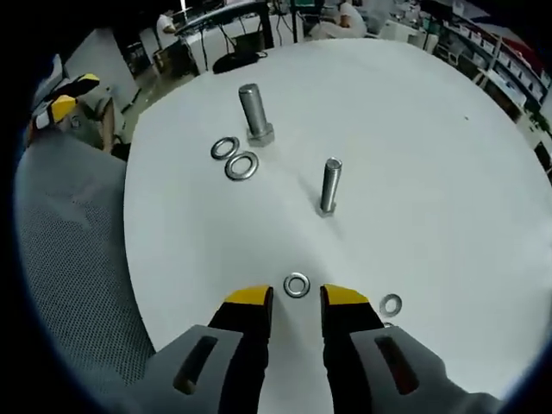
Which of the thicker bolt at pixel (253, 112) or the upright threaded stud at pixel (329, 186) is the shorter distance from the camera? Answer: The upright threaded stud
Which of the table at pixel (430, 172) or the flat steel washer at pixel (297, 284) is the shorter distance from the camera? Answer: The flat steel washer
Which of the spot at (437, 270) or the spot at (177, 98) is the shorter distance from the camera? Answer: The spot at (437, 270)
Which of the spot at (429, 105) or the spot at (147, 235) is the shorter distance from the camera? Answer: The spot at (147, 235)
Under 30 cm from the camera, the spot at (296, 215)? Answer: Yes
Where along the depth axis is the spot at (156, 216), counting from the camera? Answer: About 16.8 cm
